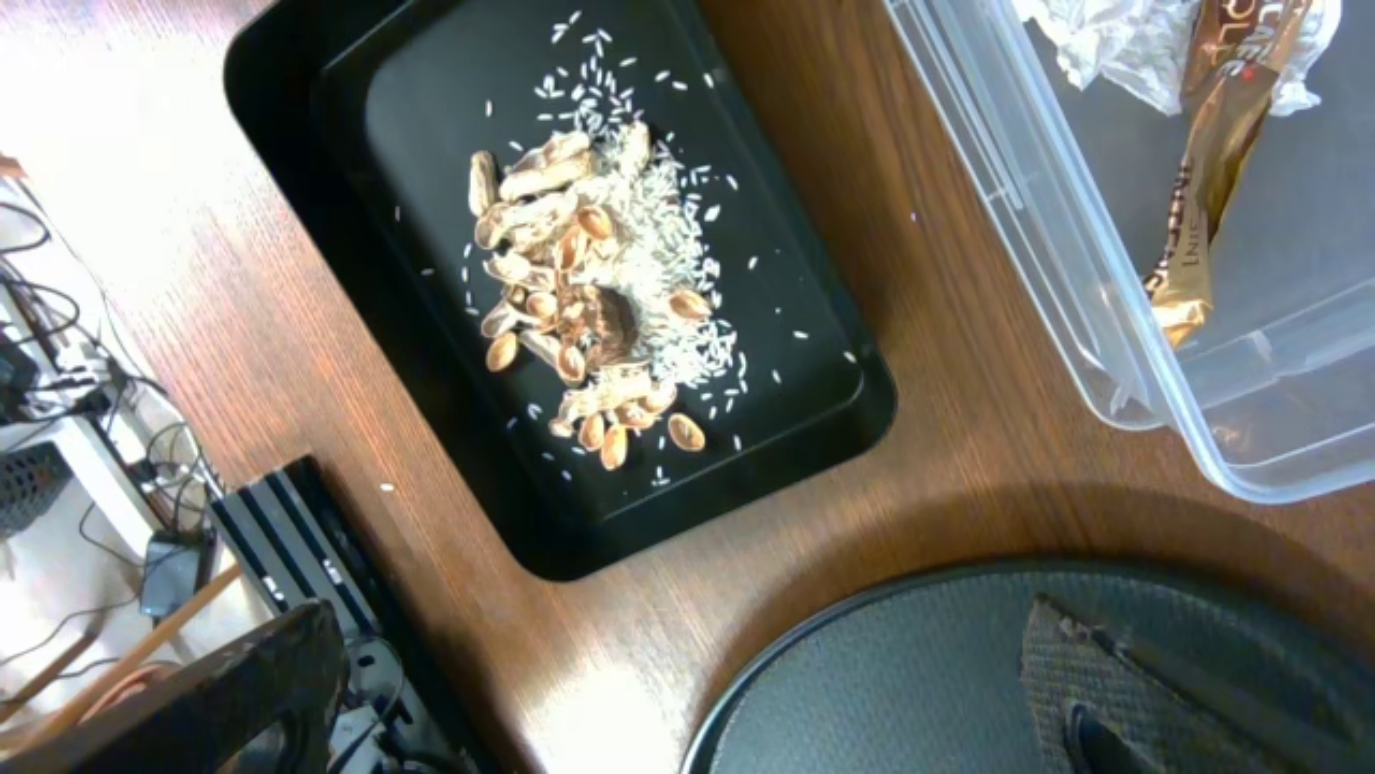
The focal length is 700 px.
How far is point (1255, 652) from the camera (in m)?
0.315
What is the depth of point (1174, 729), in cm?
6.7
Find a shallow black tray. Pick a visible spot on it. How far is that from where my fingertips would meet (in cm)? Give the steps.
Where the fingertips would meet: at (682, 634), depth ≈ 9.5 cm
Shallow black tray: at (366, 78), depth ≈ 31.3 cm
Forward = object depth − fingertip depth = 31.3 − 9.5 = 21.8 cm
Right of the fingertips ≈ -14.5 cm
Down from the fingertips ≈ -17.3 cm
Distance = √(forward² + right² + down²) = √(21.8² + (-14.5)² + (-17.3)²) = 31.4 cm
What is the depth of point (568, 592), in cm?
37.1
